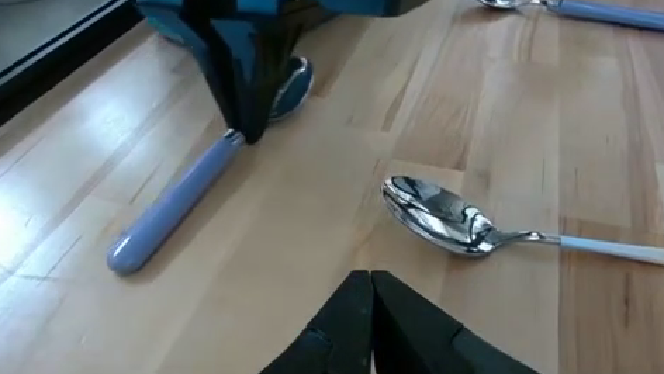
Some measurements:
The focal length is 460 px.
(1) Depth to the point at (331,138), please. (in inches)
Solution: 10 inches
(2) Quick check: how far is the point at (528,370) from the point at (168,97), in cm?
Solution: 28 centimetres
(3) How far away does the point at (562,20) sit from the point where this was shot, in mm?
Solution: 344 millimetres
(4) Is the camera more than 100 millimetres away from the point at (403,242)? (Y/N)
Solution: Y
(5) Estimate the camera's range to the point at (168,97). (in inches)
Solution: 12 inches
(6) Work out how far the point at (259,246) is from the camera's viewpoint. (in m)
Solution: 0.20 metres
